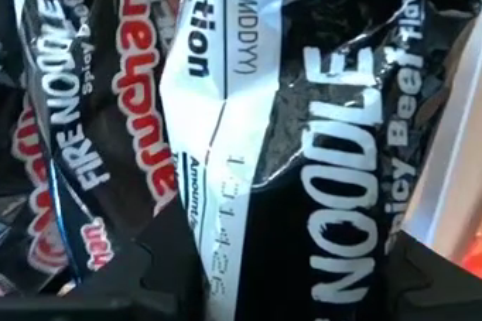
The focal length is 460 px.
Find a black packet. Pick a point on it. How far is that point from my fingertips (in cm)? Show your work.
Where the fingertips would meet: at (264, 208), depth ≈ 11.0 cm
Black packet: at (327, 20), depth ≈ 6.4 cm
Ahead = object depth - fingertip depth = 6.4 - 11.0 = -4.6 cm
Right of the fingertips ≈ 0.5 cm
Down from the fingertips ≈ -3.4 cm
Total distance = √(ahead² + right² + down²) = √((-4.6)² + 0.5² + (-3.4)²) = 5.7 cm
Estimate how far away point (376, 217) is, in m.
0.063
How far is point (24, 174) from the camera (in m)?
0.123
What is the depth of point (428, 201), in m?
0.235
